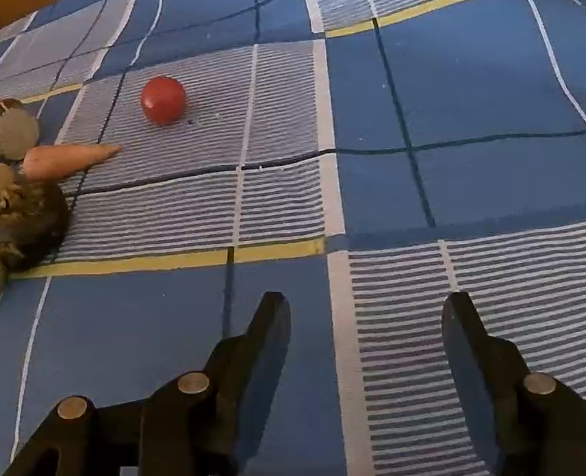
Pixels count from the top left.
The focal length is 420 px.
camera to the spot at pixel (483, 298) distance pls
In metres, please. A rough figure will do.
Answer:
0.13
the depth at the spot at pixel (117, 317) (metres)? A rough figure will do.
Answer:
0.15
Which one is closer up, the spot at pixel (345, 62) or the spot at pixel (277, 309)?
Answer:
spot at pixel (277, 309)
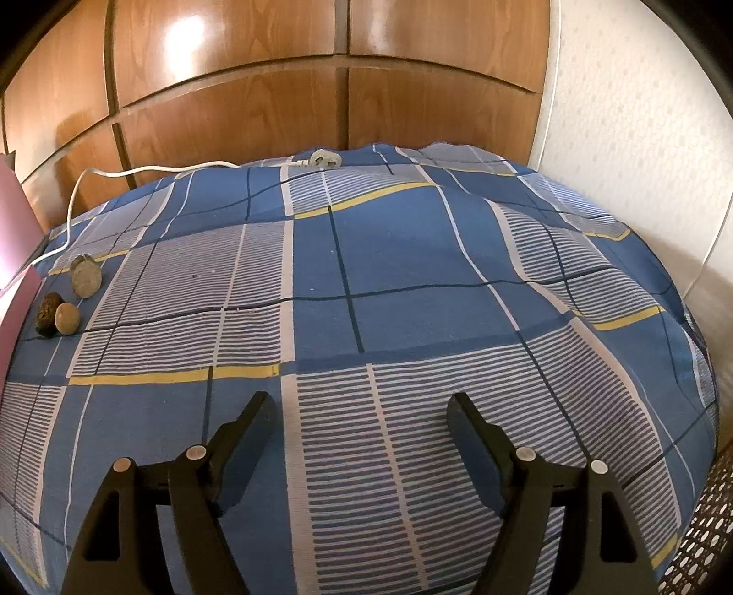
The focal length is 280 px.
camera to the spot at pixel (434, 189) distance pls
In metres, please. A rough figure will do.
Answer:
0.21
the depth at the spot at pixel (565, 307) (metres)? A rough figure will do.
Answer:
0.15
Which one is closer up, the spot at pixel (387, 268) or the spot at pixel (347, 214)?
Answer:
spot at pixel (387, 268)
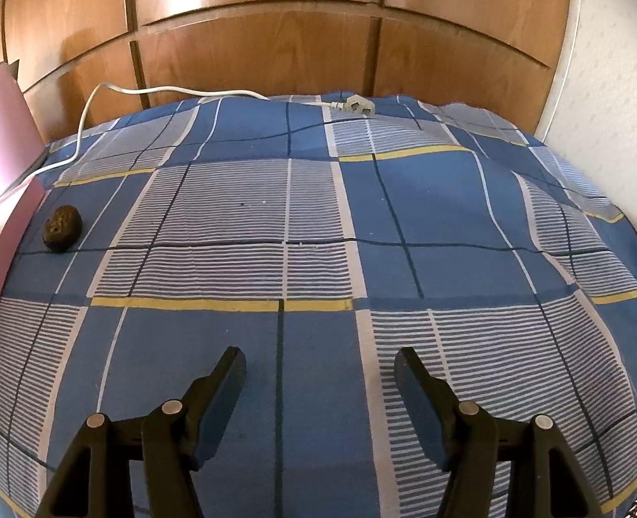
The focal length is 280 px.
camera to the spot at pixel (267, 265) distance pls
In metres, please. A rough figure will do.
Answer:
0.16
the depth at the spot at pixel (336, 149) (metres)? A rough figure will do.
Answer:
0.25
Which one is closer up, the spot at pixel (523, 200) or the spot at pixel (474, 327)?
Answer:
spot at pixel (474, 327)
